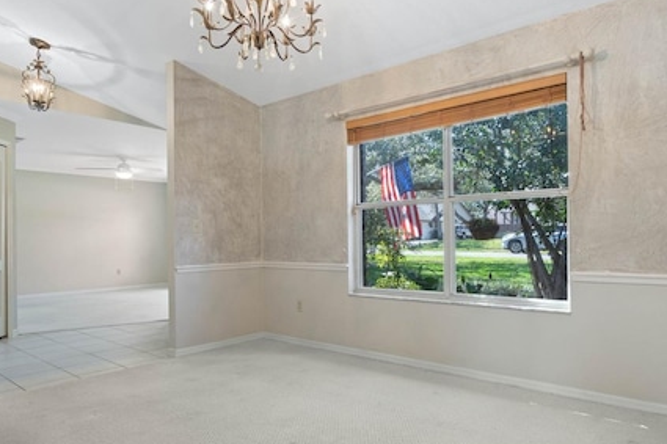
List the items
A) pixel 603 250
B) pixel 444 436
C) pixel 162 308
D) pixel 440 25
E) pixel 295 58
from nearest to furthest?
pixel 444 436, pixel 603 250, pixel 440 25, pixel 295 58, pixel 162 308

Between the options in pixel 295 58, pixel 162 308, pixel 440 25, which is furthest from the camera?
pixel 162 308

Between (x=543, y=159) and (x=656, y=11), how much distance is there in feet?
3.43

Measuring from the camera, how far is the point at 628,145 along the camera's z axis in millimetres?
2815

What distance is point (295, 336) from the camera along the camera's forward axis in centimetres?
483

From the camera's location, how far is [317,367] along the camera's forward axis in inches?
153

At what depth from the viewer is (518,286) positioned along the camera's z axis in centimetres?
339

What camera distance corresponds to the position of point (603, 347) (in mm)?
2881

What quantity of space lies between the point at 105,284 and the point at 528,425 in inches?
368

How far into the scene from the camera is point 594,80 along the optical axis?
2961 mm

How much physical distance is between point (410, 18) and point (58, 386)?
12.0 ft

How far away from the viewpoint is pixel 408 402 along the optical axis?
118 inches

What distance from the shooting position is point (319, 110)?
15.1 feet

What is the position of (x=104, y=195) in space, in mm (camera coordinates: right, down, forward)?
(-4576, -522, 10075)

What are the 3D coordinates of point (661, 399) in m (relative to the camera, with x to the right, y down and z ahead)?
(1.92, 1.04, 2.66)

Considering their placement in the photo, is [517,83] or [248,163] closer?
[517,83]

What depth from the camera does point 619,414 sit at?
2.67 meters

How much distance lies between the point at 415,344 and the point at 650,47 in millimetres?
2606

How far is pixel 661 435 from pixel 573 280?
99 cm

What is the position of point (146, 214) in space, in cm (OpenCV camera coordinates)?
(-397, -15, 1067)

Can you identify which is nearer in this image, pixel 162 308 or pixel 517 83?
pixel 517 83

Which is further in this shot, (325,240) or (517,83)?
(325,240)

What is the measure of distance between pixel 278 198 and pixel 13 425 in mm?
2861
